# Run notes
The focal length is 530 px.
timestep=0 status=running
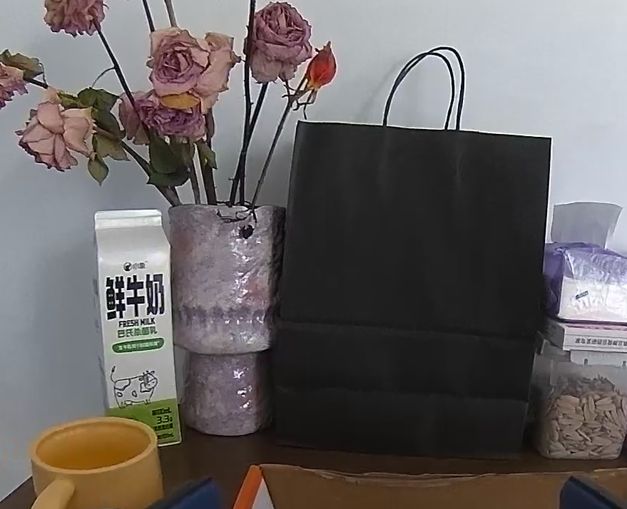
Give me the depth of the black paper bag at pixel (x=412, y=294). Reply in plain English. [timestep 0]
50.0 cm from the camera.
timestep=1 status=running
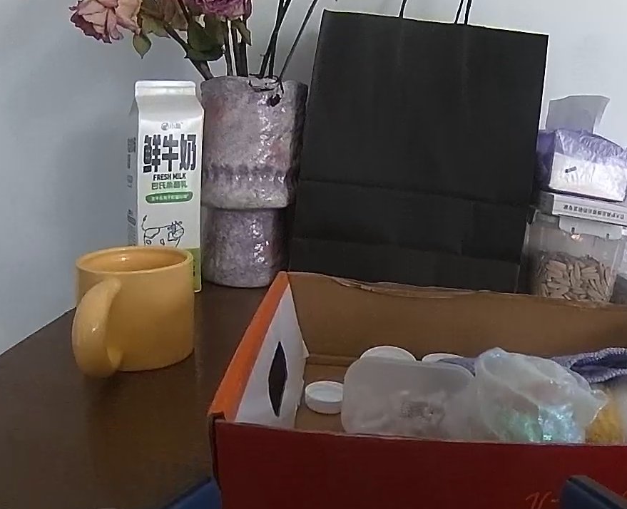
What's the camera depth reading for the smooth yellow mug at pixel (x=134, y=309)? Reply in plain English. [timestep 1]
36.0 cm or so.
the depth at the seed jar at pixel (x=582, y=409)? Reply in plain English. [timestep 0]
Around 46.5 cm.
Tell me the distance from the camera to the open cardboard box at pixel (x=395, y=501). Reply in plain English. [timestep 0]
Around 31.0 cm.
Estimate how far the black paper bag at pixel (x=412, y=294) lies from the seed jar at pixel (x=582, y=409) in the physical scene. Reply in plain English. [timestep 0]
About 20.9 cm.
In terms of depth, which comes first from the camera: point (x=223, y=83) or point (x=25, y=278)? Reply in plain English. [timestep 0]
Looks like point (x=223, y=83).
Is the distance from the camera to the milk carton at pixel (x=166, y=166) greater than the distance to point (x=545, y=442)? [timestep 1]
Yep
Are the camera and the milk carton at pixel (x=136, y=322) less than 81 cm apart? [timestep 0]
Yep
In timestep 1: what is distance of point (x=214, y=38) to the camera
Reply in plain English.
Maybe 55.5 cm.
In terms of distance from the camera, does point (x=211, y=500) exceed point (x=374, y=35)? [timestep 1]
Nope
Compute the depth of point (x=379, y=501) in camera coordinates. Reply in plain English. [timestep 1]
Roughly 17.3 cm from the viewpoint.
